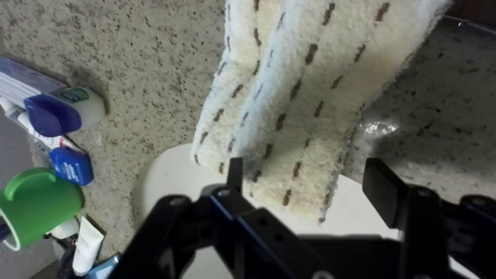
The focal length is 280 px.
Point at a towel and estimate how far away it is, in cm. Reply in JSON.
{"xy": [316, 54], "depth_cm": 13.6}
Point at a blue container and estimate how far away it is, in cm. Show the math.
Pixel: (71, 163)
Opposite edges: (50, 157), (92, 173)
Size in the image = sqrt((92 - 50)**2 + (173 - 157)**2) = 45 px
Real size ~ 5.7 cm
Depth = focal length * real size / size in the image = 280 * 5.7 / 45 = 35.5 cm
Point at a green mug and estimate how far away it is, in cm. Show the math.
Pixel: (40, 198)
Opposite edges: (15, 176), (51, 229)
Size in the image = sqrt((51 - 15)**2 + (229 - 176)**2) = 64 px
Real size ~ 8.7 cm
Depth = focal length * real size / size in the image = 280 * 8.7 / 64 = 38.1 cm
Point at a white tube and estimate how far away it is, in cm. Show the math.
Pixel: (90, 237)
Opposite edges: (76, 245), (98, 250)
Size in the image = sqrt((98 - 76)**2 + (250 - 245)**2) = 23 px
Real size ~ 3.6 cm
Depth = focal length * real size / size in the image = 280 * 3.6 / 23 = 43.8 cm
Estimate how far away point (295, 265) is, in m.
0.073
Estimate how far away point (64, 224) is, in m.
0.444
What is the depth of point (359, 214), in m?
0.201
